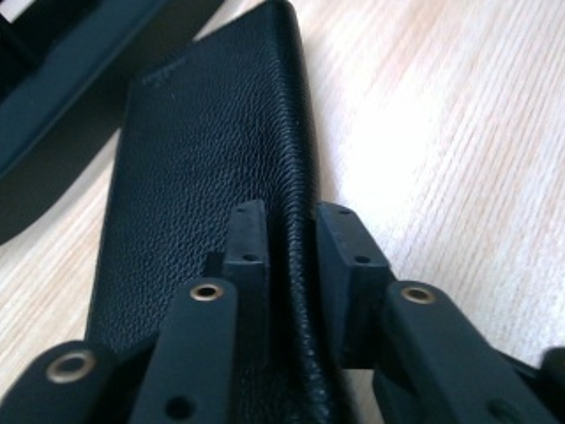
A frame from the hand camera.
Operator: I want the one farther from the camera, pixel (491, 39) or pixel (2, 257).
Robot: pixel (2, 257)
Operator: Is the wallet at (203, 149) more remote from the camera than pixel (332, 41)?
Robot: No.
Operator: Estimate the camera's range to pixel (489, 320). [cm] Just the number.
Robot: 11.0
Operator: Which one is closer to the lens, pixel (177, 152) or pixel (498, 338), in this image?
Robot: pixel (498, 338)
